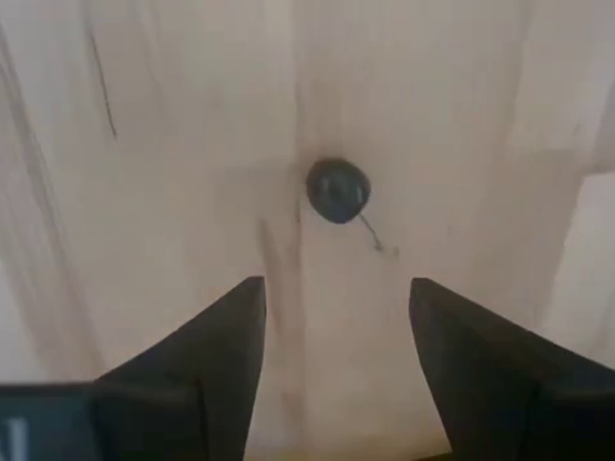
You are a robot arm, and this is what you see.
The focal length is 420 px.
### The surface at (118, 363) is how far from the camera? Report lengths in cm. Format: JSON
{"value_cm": 19.1}

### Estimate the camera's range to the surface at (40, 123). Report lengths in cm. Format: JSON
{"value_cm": 14.5}

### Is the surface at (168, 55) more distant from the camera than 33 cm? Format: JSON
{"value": false}

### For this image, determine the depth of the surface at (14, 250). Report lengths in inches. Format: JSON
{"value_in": 6.4}

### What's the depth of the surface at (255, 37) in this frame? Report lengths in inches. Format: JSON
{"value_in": 5.8}

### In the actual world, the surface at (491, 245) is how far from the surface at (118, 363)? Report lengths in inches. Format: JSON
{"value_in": 7.3}

